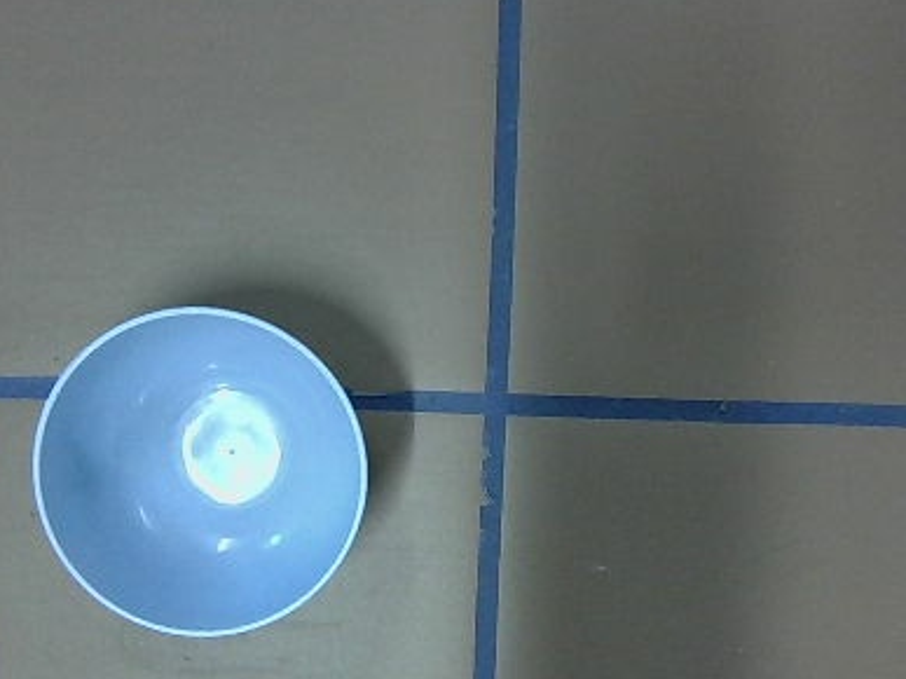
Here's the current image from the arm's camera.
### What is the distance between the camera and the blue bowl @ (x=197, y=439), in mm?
489

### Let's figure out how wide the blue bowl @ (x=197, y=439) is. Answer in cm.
13.5

